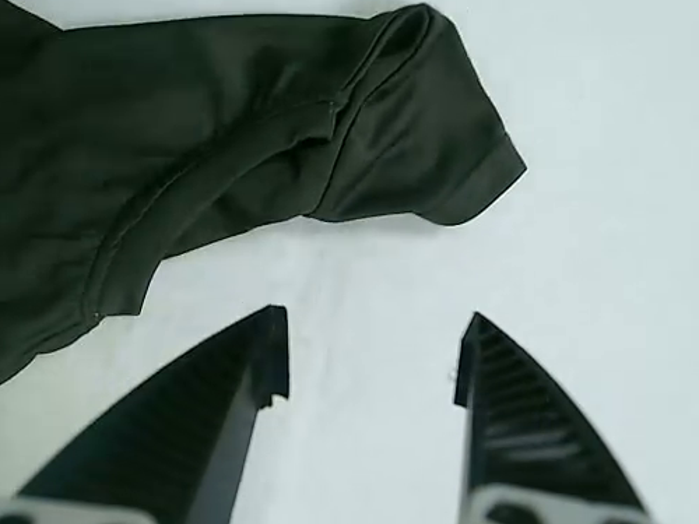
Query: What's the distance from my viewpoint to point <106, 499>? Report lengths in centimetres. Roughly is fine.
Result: 8 cm.
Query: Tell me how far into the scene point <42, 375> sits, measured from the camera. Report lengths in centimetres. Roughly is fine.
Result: 26 cm.
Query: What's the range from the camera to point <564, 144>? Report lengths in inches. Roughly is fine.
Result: 12 in.
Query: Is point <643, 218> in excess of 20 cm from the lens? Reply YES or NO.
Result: YES.
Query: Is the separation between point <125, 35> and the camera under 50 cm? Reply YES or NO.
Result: YES.
